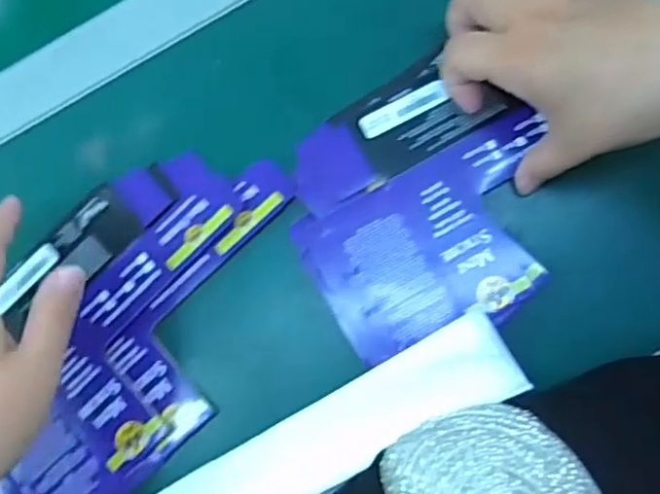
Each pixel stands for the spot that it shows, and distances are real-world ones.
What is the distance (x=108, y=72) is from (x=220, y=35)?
7.1 cm

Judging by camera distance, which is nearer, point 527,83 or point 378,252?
point 527,83

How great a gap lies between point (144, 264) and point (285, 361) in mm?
99

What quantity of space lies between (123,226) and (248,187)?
77 mm

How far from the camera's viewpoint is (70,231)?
405 mm

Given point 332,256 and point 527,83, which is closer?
point 527,83

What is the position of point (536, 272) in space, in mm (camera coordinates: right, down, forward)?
(111, 14, 368)

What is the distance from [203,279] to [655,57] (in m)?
0.258

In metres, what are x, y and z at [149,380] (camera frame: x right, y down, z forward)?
(-0.104, 0.077, 0.396)

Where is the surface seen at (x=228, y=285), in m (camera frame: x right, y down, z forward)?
(-0.059, 0.022, 0.399)

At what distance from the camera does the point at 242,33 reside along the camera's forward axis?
0.421 m

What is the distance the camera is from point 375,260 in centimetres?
37.7

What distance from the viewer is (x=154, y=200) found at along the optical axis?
40.0cm

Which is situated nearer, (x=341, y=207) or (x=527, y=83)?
(x=527, y=83)

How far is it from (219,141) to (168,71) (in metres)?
0.054

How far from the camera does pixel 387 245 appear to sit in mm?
378

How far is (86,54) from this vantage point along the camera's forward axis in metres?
0.422

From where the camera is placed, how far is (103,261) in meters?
0.402

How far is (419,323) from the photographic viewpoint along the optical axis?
36.8cm

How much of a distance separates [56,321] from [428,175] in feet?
0.678

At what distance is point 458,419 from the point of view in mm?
309
